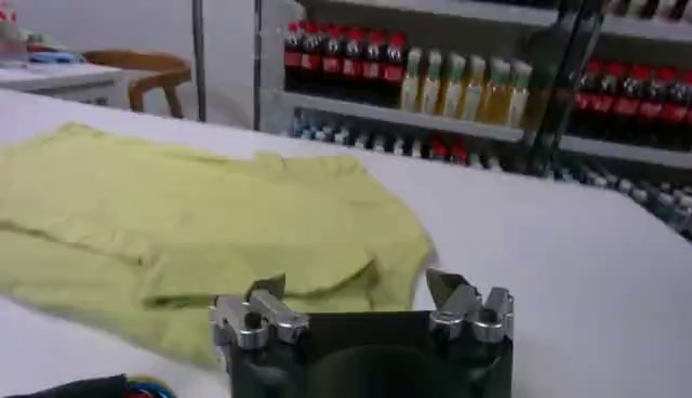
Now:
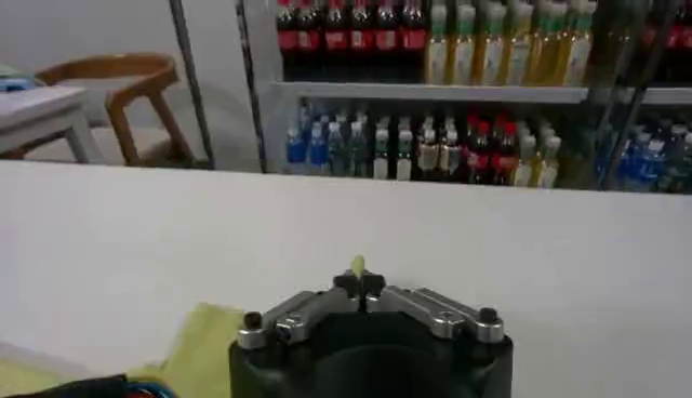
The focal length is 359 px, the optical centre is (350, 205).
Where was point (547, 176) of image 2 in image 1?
hidden
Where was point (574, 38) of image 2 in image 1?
[515, 91]
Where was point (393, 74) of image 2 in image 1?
[373, 98]
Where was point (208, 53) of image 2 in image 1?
[219, 62]
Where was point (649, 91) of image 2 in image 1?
[564, 138]
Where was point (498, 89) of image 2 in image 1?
[455, 122]
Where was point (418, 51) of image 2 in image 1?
[396, 83]
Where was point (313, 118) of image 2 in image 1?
[303, 126]
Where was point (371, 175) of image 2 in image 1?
hidden
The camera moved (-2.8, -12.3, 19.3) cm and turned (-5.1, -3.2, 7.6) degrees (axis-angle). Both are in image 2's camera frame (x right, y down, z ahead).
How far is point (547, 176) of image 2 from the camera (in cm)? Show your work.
In image 1: hidden, so can't triangulate
Estimated depth ≈ 107.8 cm
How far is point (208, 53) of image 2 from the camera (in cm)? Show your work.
In image 1: (219, 62)
Lens distortion: small
With the camera's turn undone = (219, 62) rotated by (5.1, 3.2, -7.6) degrees = (217, 45)
Disparity in x = 217 − 208 = 9 px, too small to triangulate
Estimated depth ≈ 168.1 cm
